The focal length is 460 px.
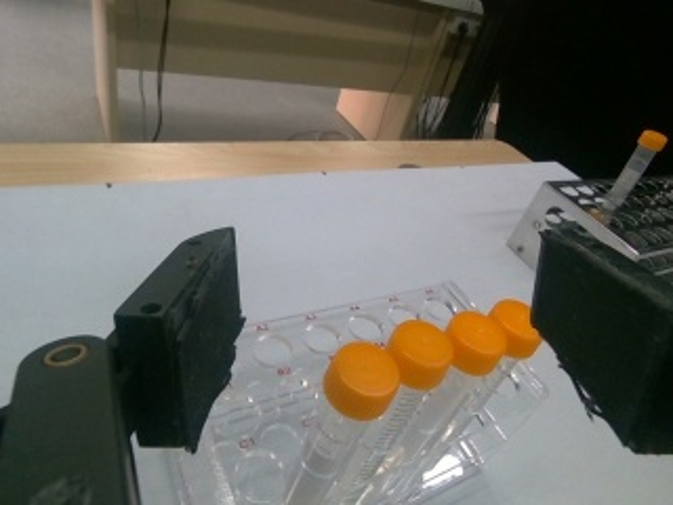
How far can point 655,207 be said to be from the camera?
0.423 meters

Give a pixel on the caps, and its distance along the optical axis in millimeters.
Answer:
(421, 352), 142 millimeters

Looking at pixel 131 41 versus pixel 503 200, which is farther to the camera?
pixel 131 41

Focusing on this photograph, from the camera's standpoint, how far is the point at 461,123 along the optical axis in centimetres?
157.5

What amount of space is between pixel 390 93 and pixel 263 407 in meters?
1.995

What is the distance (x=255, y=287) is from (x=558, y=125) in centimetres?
128.4

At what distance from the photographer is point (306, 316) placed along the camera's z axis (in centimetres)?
21.3

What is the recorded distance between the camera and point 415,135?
6.532 feet

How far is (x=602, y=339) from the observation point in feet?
0.268

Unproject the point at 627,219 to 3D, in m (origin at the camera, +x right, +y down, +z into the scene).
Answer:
(0.247, -0.028, 0.383)

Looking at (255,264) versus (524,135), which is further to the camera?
(524,135)

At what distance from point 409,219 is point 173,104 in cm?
190.8

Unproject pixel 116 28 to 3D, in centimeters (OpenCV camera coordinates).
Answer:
(-62.6, -63.8, 129.7)

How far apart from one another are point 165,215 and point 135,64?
1.240 meters

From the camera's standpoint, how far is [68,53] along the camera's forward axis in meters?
2.156

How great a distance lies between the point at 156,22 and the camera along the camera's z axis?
4.257 feet

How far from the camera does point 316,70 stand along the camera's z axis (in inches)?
64.11

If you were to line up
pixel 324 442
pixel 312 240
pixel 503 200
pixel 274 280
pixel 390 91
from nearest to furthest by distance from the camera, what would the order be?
pixel 324 442, pixel 274 280, pixel 312 240, pixel 503 200, pixel 390 91

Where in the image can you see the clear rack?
(316, 339)
